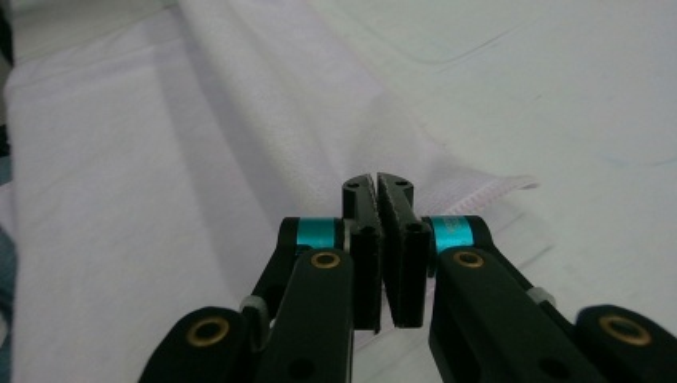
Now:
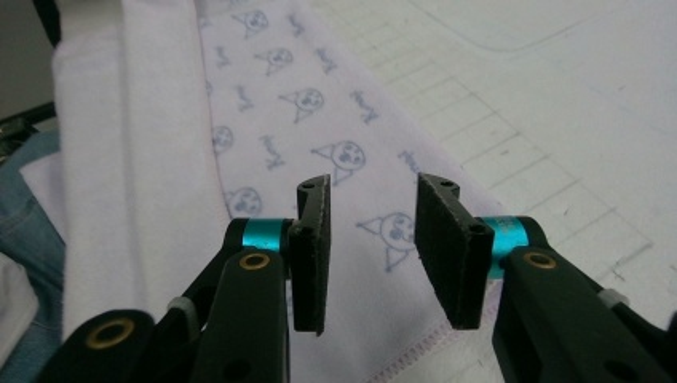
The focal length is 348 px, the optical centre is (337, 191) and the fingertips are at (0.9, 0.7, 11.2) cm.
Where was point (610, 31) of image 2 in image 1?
[532, 41]
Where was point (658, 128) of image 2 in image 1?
[568, 135]
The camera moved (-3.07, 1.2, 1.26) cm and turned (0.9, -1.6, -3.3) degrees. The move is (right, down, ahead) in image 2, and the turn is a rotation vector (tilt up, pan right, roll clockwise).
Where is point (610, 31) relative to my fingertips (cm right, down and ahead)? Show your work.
Match in image 1: (532, 41)
Lens distortion: small
Without the rotation = (532, 41) rotated by (-0.9, 1.6, 3.3) degrees = (552, 57)
Disparity in x = 552 − 610 = -58 px
Pixels from centre = 552 − 337 = 215 px
Depth = (focal length × move right − pixels from centre × move ahead) ÷ disparity = (348 × (-3.07) − 215 × 1.26) ÷ (-58) = (-1068.36 − 270.9) ÷ (-58) = -1339.26 ÷ (-58) = 23.1 cm
Right of the camera ≈ 18.3 cm
Down from the camera ≈ -10.7 cm
From the fingertips = (right, down, depth) − fingertips = (18.3, -10.7, 23.1) − (0.9, 0.7, 11.2) = (17.4, -11.4, 11.9) cm
Would the fingertips close on that exact spot? no
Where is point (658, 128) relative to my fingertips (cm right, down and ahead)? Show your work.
Match in image 1: (568, 135)
Lens distortion: small
Without the rotation = (568, 135) rotated by (-0.9, 1.6, 3.3) degrees = (585, 153)
Disparity in x = 585 − 658 = -73 px
Pixels from centre = 585 − 337 = 248 px
Depth = (focal length × move right − pixels from centre × move ahead) ÷ disparity = (348 × (-3.07) − 248 × 1.26) ÷ (-73) = (-1068.36 − 312.48) ÷ (-73) = -1380.84 ÷ (-73) = 18.9 cm
Right of the camera ≈ 17.6 cm
Down from the camera ≈ -3.4 cm
From the fingertips = (right, down, depth) − fingertips = (17.6, -3.4, 18.9) − (0.9, 0.7, 11.2) = (16.7, -4.1, 7.7) cm
Would the fingertips close on that exact spot? no
